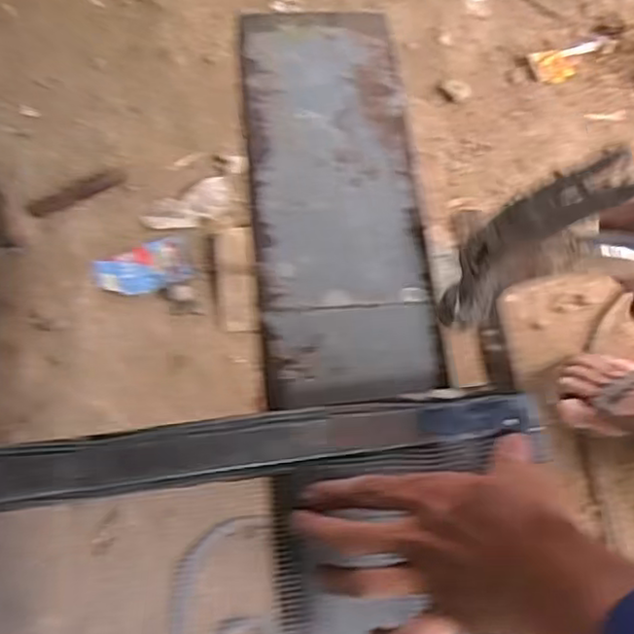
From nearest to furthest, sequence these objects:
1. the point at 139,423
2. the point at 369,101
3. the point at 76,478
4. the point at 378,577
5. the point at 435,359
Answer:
the point at 378,577
the point at 76,478
the point at 435,359
the point at 369,101
the point at 139,423

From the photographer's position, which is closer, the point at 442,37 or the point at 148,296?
the point at 148,296

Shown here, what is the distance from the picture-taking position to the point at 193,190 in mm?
1020

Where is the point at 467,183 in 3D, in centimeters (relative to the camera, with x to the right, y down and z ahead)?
(23.0, -20.5, 102.4)

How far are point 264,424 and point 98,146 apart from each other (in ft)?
2.402

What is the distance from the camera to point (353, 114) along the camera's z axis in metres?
0.600

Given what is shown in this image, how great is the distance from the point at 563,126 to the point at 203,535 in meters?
0.806

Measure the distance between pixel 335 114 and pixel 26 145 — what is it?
673 mm

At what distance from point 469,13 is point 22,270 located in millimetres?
830

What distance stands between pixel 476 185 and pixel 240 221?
36.4 centimetres

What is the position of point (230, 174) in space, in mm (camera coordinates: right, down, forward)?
(-132, -219, 1033)

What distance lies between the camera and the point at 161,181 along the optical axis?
1.036 meters

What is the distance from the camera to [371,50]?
621 mm

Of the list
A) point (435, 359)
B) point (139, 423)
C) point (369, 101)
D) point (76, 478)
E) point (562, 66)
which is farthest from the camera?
point (562, 66)

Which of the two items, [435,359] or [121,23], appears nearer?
[435,359]

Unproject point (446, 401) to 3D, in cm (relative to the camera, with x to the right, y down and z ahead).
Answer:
(9.5, 6.1, 49.5)

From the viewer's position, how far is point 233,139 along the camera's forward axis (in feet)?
3.466

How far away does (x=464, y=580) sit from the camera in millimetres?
396

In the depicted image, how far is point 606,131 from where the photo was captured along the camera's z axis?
104.6cm

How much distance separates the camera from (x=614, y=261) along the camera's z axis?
36.8 centimetres

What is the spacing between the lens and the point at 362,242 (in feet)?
1.841

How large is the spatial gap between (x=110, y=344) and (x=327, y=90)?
506 millimetres

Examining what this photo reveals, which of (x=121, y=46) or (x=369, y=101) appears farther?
(x=121, y=46)
